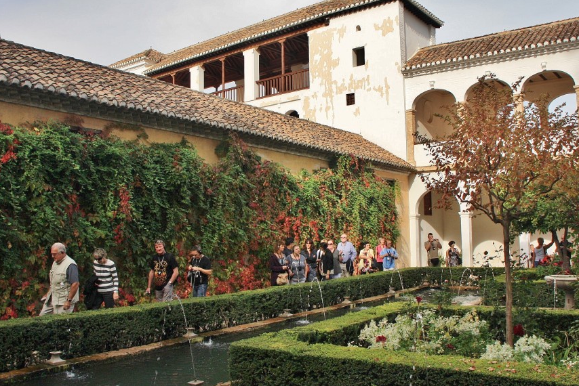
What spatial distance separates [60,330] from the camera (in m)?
7.01

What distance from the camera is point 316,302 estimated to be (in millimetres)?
11922

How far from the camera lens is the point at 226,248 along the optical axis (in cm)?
1303

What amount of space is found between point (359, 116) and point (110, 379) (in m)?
17.8

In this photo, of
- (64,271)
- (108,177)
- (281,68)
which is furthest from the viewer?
(281,68)

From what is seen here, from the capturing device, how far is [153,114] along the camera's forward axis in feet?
38.0

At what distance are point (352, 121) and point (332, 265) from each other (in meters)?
9.91

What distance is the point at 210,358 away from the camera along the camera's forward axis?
740 centimetres

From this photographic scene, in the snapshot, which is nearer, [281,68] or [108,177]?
[108,177]

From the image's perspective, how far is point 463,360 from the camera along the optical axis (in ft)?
15.1

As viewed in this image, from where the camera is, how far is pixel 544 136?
6191 millimetres

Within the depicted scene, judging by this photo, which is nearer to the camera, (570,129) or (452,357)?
(452,357)

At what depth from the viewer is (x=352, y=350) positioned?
506 cm

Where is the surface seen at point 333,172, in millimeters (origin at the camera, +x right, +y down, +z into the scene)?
(1397, -651, 17867)

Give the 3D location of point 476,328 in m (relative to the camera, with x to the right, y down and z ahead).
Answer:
(2.09, 1.52, 6.35)

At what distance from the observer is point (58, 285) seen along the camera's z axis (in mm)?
7737

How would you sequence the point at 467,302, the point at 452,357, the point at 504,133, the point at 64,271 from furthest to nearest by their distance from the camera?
the point at 467,302
the point at 64,271
the point at 504,133
the point at 452,357

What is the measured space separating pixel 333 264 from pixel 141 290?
5.16 meters

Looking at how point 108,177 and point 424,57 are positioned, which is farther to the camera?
point 424,57

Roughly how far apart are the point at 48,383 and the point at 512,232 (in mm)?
11860

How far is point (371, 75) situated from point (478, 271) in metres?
9.38

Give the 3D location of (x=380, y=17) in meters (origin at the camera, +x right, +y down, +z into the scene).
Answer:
(3.53, -6.79, 22.01)

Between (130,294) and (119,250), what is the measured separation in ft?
2.86
